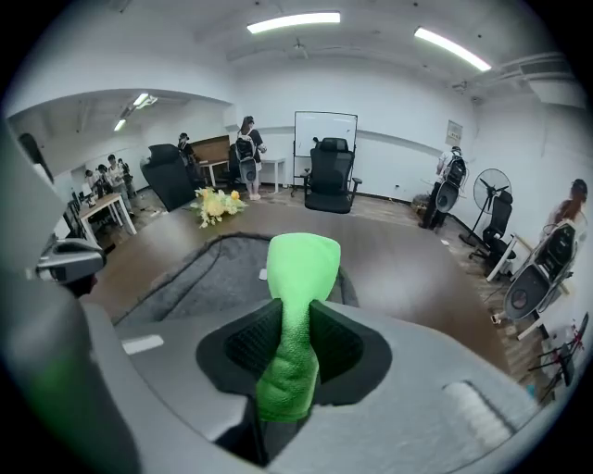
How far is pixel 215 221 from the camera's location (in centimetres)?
47.8

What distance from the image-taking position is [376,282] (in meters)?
0.263

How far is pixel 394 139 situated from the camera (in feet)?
7.368

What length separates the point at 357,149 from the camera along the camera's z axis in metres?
2.576

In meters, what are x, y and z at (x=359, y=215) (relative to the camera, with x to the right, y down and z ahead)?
(1.100, -0.294, 2.370)

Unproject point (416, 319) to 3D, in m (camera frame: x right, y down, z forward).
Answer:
(0.215, 0.160, 0.182)

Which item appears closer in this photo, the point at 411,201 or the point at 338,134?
the point at 338,134

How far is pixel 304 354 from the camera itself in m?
0.088

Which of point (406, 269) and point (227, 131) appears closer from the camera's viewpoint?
point (406, 269)

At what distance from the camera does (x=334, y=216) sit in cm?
52.1

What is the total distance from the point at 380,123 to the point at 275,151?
2.365 meters

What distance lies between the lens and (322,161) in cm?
161.6

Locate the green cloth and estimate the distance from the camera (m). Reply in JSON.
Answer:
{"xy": [298, 279], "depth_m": 0.108}

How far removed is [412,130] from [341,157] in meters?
2.210

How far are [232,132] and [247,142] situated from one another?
1521mm

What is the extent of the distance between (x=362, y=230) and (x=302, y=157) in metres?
2.835

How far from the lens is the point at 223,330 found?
53 millimetres

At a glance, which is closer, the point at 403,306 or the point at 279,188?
the point at 403,306
